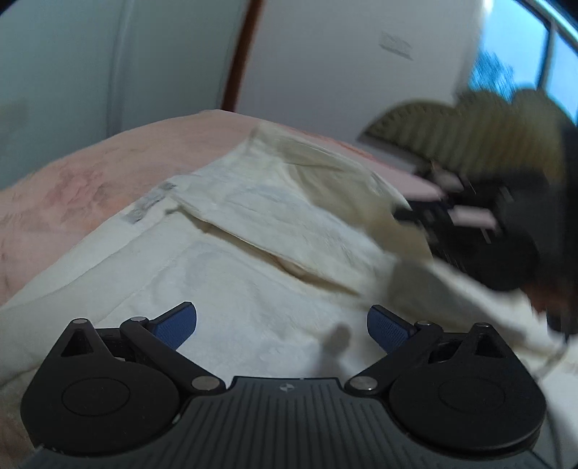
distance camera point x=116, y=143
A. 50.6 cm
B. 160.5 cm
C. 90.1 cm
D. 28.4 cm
D. 28.4 cm
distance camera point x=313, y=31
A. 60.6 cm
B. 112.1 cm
B. 112.1 cm
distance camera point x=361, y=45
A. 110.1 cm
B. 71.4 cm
A. 110.1 cm
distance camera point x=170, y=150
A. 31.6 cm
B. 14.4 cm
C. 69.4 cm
A. 31.6 cm
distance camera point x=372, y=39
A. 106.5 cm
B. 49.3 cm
A. 106.5 cm
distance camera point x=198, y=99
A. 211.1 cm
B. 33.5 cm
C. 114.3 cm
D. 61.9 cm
C. 114.3 cm
